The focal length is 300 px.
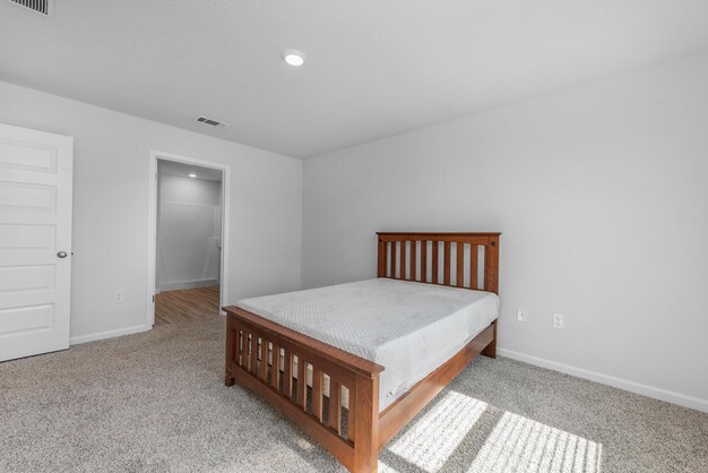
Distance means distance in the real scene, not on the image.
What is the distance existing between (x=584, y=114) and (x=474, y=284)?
1.68 meters

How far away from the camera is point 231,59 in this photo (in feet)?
7.09

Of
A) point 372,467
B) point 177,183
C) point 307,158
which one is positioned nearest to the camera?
point 372,467

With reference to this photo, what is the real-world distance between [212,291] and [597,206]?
590cm

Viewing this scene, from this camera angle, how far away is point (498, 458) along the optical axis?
1.52 m

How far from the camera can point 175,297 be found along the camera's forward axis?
17.0ft

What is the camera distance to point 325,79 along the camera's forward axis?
2.43 metres

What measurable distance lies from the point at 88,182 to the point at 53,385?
6.19ft

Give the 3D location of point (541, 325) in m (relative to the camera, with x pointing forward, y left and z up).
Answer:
(2.67, -1.63, -0.78)

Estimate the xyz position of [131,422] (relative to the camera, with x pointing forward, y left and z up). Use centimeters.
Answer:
(174, 129, -108)

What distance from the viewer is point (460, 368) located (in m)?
2.12

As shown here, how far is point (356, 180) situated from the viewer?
4206 millimetres

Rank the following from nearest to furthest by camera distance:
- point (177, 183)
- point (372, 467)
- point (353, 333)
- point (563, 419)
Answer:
point (372, 467) → point (353, 333) → point (563, 419) → point (177, 183)

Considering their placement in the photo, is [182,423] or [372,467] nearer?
[372,467]

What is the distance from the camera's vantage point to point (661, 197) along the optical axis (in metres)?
2.17

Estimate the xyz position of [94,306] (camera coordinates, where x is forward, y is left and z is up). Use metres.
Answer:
(3.04, 2.64, -0.71)

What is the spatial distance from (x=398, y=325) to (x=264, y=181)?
11.5ft

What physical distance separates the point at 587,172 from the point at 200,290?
617 centimetres

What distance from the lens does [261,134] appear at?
3786mm

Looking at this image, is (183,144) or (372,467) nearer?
(372,467)

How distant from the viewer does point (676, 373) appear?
2100mm

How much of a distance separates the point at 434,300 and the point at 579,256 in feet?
4.13

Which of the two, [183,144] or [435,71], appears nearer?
[435,71]
